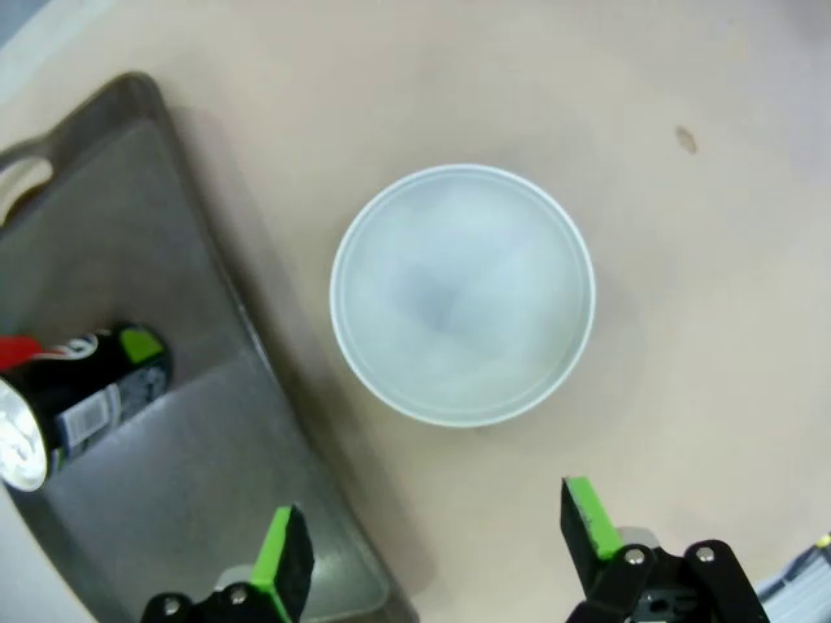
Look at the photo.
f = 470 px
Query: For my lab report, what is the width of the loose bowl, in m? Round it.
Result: ~0.11 metres
